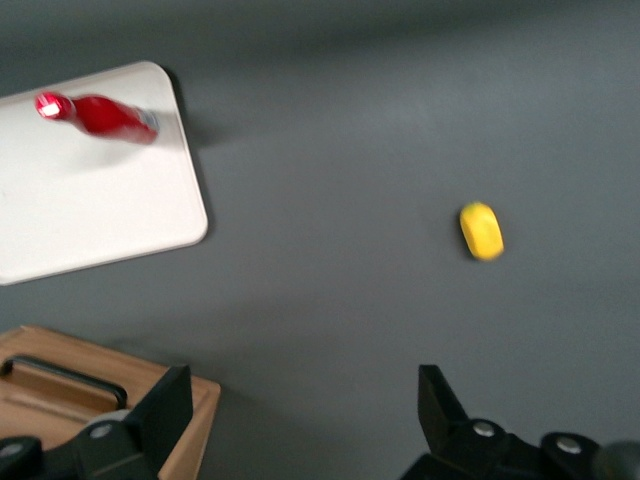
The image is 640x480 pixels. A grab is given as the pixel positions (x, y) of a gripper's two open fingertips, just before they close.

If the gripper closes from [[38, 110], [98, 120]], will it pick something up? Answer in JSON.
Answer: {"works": true}

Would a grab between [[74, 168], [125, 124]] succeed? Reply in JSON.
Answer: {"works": false, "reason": "misses"}

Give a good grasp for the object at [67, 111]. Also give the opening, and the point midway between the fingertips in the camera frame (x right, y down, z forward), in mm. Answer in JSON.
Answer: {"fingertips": [[66, 144], [81, 78]], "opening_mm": 70, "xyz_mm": [-262, -135, 399]}

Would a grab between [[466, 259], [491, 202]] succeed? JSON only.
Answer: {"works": true}

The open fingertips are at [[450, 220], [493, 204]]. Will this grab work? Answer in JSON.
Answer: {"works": true}

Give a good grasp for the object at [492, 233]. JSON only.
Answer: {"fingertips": [[456, 239], [499, 223]]}

